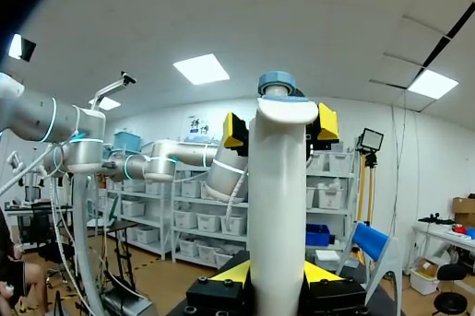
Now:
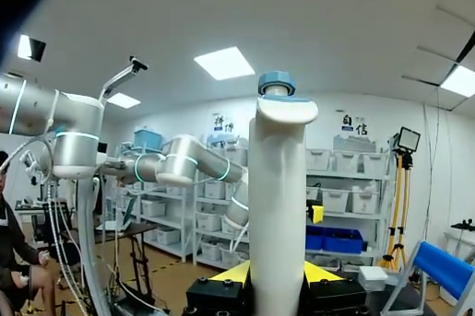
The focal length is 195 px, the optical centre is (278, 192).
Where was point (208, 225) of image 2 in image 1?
[185, 223]
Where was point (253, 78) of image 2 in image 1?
[228, 83]
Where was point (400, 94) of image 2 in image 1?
[368, 97]
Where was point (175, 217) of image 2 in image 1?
[154, 217]
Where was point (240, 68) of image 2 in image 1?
[216, 73]
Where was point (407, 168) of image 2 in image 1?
[371, 166]
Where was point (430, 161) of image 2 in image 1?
[396, 160]
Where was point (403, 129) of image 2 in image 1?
[366, 130]
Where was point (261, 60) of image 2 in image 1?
[236, 66]
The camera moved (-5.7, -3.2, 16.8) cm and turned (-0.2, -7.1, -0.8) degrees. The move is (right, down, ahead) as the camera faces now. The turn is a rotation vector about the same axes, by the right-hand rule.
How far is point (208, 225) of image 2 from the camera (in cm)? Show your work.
Match in image 1: (185, 223)
Lens distortion: too large to triangulate
Depth by eye ≈ 233.9 cm
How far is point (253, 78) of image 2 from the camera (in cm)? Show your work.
Match in image 1: (228, 83)
Lens distortion: too large to triangulate
Depth by eye ≈ 234.1 cm
